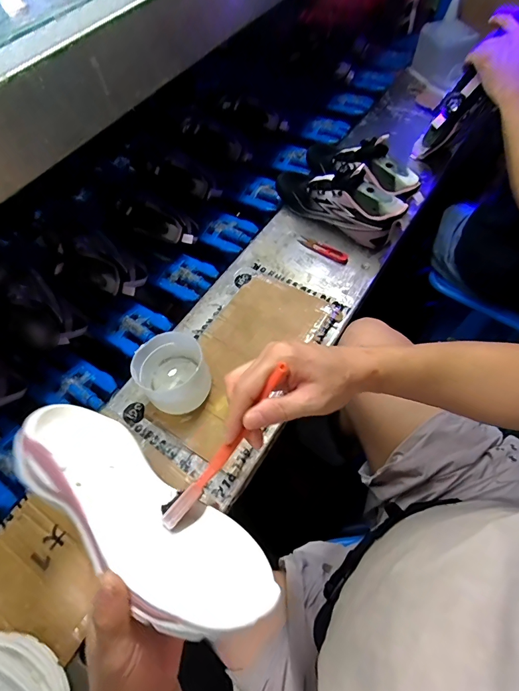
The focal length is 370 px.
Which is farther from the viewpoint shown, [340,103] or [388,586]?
[340,103]

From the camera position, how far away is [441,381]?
351mm

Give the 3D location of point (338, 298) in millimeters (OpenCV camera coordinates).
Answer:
(134, -80, 634)

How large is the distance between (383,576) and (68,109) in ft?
1.726

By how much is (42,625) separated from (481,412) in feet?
1.740

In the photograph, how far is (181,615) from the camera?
0.249 meters

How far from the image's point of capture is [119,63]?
0.376 m

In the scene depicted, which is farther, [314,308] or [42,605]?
[314,308]

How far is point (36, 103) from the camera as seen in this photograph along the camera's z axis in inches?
12.78

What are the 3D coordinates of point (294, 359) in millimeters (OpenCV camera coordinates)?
(29, 12, 309)

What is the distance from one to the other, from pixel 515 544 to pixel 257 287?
0.477 metres

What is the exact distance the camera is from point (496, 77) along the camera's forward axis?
0.597 m

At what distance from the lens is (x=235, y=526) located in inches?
12.51

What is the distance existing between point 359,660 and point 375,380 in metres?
0.238

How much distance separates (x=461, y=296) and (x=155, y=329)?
0.706 m

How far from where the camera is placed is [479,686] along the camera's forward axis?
9.59 inches

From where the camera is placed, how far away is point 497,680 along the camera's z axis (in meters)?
0.235

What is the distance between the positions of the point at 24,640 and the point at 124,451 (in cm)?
25.1

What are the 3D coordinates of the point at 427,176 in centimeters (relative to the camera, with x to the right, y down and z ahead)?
(34.9, -35.1, 77.8)

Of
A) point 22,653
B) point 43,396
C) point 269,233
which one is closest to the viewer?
point 22,653

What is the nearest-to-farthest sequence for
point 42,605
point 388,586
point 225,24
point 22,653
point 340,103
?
point 388,586 → point 22,653 → point 42,605 → point 225,24 → point 340,103

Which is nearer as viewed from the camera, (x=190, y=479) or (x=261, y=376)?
(x=261, y=376)

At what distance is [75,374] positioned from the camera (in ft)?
2.035
